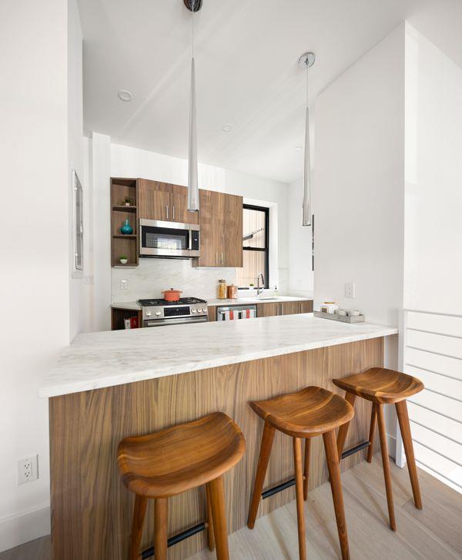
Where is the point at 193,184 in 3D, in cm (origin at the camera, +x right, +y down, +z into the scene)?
(-19, -48, 134)

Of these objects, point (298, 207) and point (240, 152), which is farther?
point (298, 207)

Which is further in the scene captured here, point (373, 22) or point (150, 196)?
point (150, 196)

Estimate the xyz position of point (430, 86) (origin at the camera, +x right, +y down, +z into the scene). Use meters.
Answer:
(1.39, -1.35, 1.85)

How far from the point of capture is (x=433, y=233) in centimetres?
187

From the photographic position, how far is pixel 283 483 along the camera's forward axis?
1418 mm

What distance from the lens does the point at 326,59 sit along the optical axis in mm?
1965

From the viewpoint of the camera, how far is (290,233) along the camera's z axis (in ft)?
15.3

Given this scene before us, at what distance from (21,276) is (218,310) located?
2265 mm

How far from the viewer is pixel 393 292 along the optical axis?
175 centimetres

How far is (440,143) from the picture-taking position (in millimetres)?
1913

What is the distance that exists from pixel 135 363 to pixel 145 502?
1.55ft

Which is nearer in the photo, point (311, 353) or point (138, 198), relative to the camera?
point (311, 353)

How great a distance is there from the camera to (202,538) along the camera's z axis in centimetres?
121

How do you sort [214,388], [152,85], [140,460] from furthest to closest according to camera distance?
[152,85]
[214,388]
[140,460]

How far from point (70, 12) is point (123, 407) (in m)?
1.98

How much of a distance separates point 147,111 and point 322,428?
3.00 meters

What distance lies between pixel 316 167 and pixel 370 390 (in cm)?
184

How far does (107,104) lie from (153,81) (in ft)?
2.01

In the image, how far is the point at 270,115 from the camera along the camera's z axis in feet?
8.73

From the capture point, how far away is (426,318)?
196 centimetres

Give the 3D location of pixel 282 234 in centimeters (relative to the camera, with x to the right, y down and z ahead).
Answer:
(92, -80, 467)

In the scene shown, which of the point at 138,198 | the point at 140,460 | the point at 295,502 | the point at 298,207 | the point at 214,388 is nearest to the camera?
the point at 140,460
